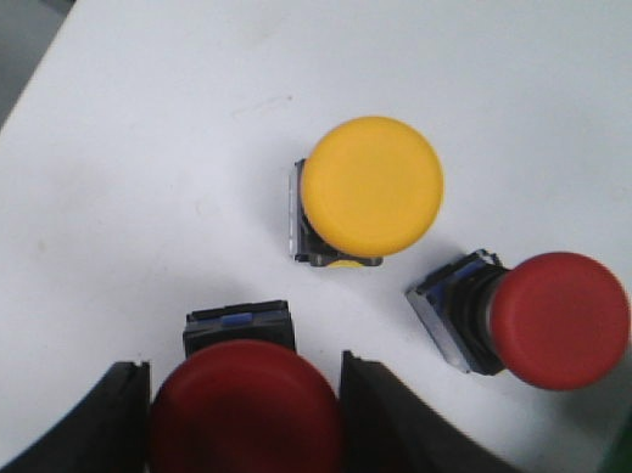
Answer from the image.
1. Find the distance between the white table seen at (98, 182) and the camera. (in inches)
9.1 in.
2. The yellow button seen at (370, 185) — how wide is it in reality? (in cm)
3.8 cm.
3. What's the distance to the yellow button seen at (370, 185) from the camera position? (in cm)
15.9 cm.
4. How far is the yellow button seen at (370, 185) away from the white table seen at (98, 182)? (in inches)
4.6 in.
